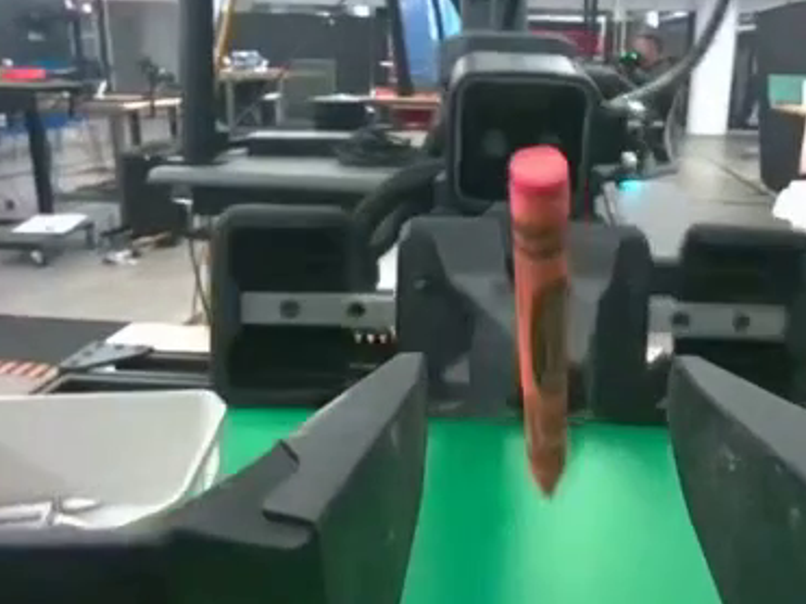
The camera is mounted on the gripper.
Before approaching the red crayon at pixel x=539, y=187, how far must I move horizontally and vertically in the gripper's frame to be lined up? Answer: 0.1 inches to the left; 1.2 inches up.
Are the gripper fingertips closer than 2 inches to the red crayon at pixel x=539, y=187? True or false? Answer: True.
